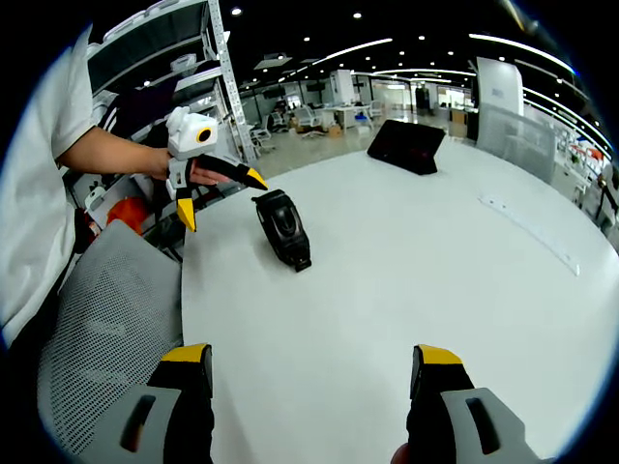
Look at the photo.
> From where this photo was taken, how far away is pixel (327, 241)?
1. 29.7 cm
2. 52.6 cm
1
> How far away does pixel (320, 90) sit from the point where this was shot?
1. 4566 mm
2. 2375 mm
1
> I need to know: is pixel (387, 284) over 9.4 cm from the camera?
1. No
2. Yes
2
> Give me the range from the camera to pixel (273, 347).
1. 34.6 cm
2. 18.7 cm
2
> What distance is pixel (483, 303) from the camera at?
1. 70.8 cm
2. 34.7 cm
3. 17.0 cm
3
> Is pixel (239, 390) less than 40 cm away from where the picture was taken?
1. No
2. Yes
2
